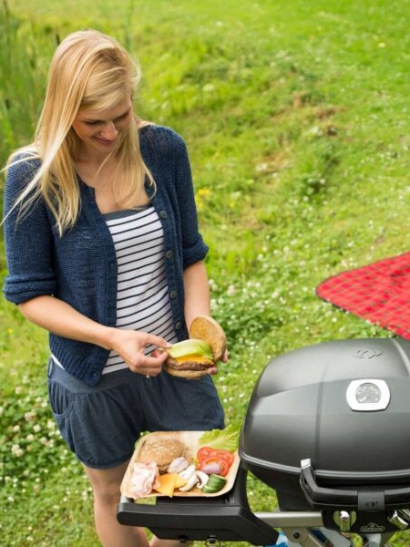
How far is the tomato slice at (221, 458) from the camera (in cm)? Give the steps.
Opposite edges: (210, 455), (233, 461)
Actual size ≈ 5.7 cm
Size in the image = √((233 - 210)² + (461 - 455)²) = 24 px
Focal length ≈ 810 px
Depth = focal length · actual size / size in the image = 810 · 5.7 / 24 = 192.4 cm
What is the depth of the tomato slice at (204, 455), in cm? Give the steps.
Opposite edges: (196, 455), (215, 455)
Actual size ≈ 4.8 cm
Size in the image = 215 - 196 = 19 px
Depth = focal length · actual size / size in the image = 810 · 4.8 / 19 = 204.6 cm
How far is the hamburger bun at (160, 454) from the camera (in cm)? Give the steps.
Opposite edges: (138, 452), (184, 452)
Actual size ≈ 11.6 cm
Size in the image = 184 - 138 = 46 px
Depth = focal length · actual size / size in the image = 810 · 11.6 / 46 = 204.3 cm
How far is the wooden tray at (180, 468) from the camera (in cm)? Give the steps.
Opposite edges: (127, 467), (239, 463)
Actual size ≈ 27.1 cm
Size in the image = √((239 - 127)² + (467 - 463)²) = 112 px
Depth = focal length · actual size / size in the image = 810 · 27.1 / 112 = 196.0 cm
